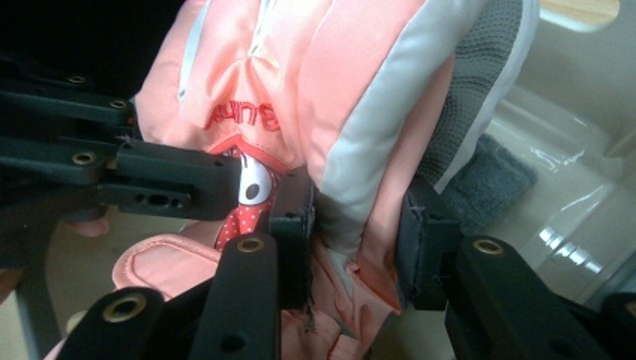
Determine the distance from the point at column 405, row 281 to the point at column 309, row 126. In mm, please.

47 mm

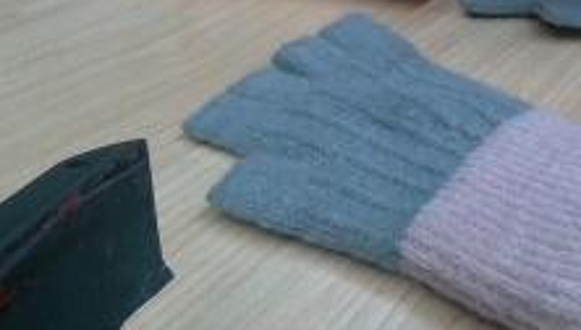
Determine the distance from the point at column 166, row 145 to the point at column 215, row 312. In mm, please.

81 mm

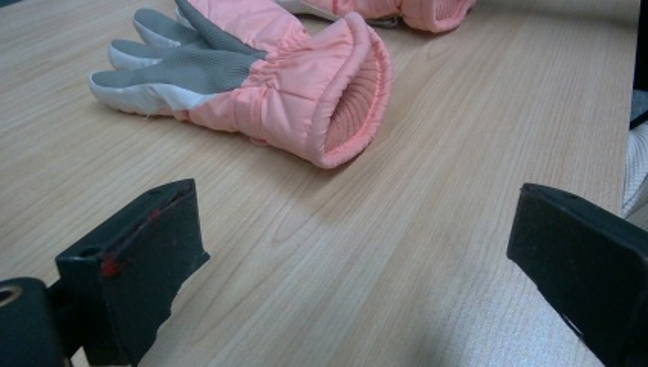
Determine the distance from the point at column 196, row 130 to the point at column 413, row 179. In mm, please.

135 mm

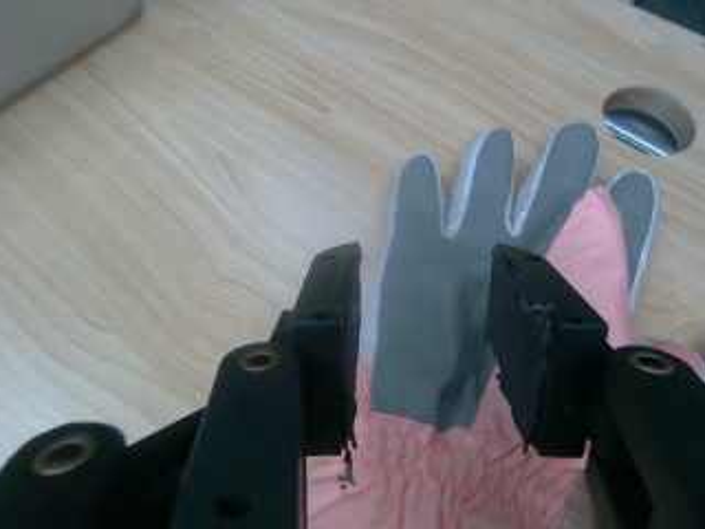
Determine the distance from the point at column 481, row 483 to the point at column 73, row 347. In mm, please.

171 mm

